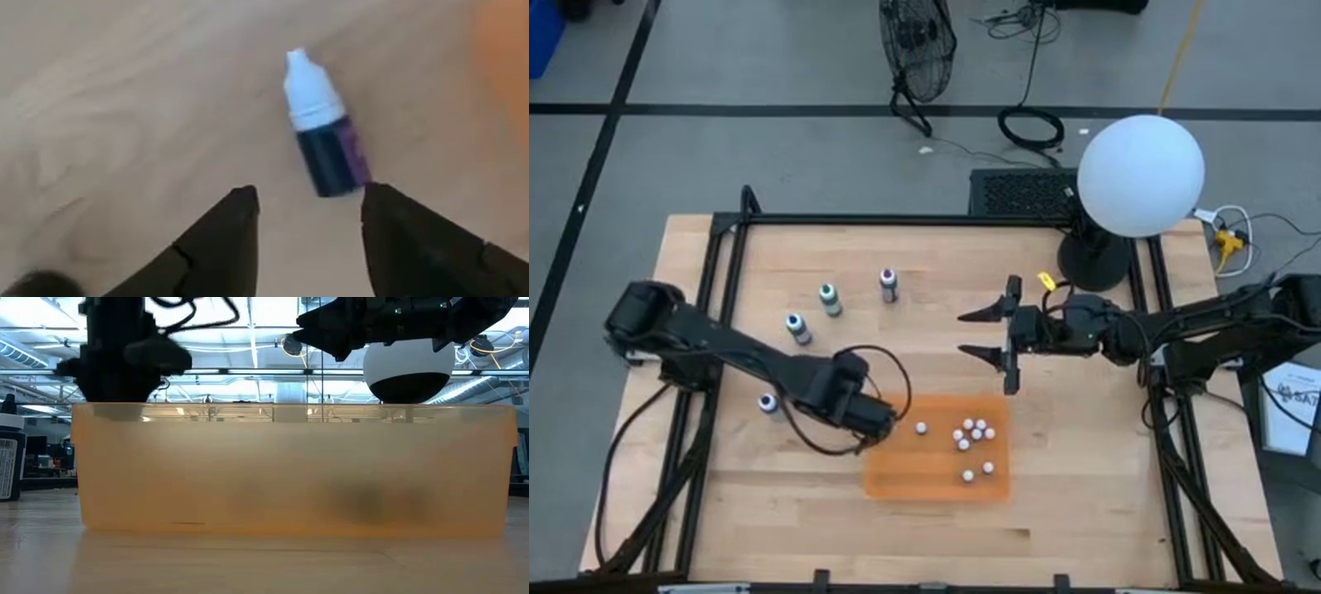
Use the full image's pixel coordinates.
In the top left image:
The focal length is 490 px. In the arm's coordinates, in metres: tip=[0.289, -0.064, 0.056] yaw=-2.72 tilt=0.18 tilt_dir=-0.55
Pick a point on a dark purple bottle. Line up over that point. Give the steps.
Dark purple bottle: pixel (325, 141)
Where the gripper would land: (308, 138)
Offset right in the image ≈ 0.005 m
Offset up in the image ≈ -0.001 m
Image right, in the arm's axes = (cos(yaw), sin(yaw)) = (cos(-2.72), sin(-2.72)) = (-0.912, -0.409)
Image up, in the arm's axes = (-sin(yaw), cos(yaw)) = (0.409, -0.912)
Move = offset right × image right + offset up × image up = 0.005 × (-0.912, -0.409) + (-0.001) × (0.409, -0.912) = (-0.005, -0.001) m
Target = tip + move = (0.289, -0.064) + (-0.005, -0.001) = (0.284, -0.065) m
Length of the move = √((-0.005)² + (-0.001)²) = 0.005 m
Lined up before moving (within 0.02 m)? 0.005 < 0.02, so yes
